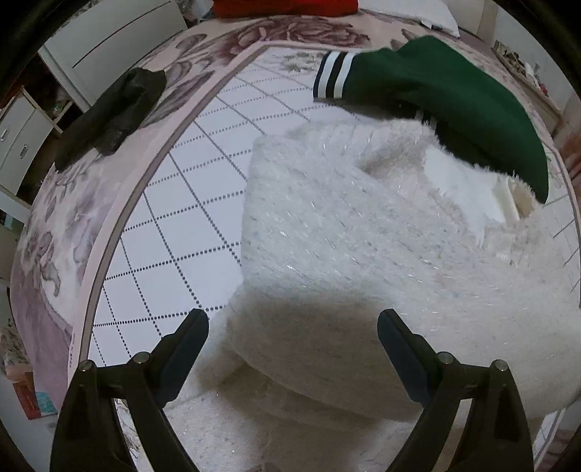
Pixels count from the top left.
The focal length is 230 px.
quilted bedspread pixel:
(173, 225)
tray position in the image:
Tray not visible
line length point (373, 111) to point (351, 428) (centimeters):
36
